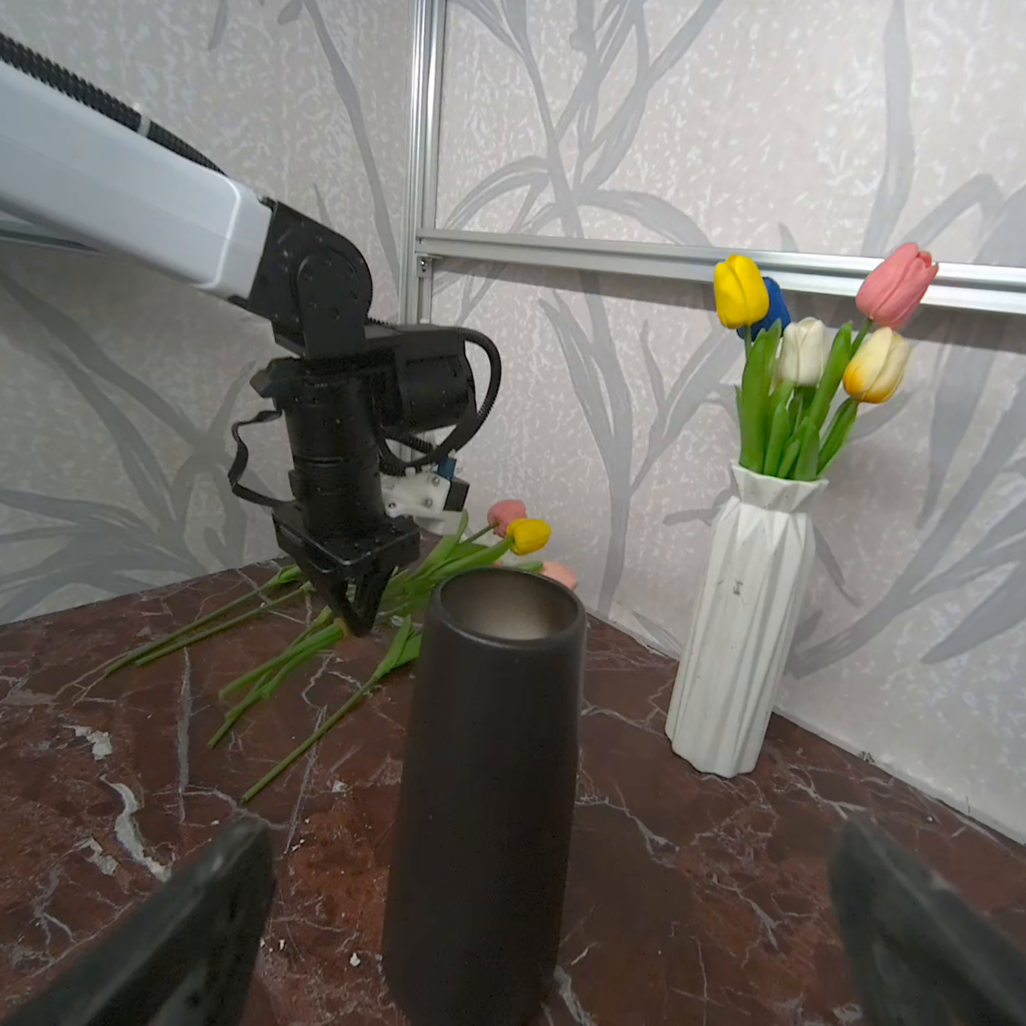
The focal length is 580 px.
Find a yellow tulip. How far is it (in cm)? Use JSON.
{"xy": [740, 283], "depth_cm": 37.9}
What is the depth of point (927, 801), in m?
0.490
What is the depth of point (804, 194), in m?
0.531
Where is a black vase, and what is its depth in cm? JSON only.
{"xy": [489, 775], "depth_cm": 24.3}
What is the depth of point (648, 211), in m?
0.629
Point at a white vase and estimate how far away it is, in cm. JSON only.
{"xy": [751, 596], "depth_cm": 43.6}
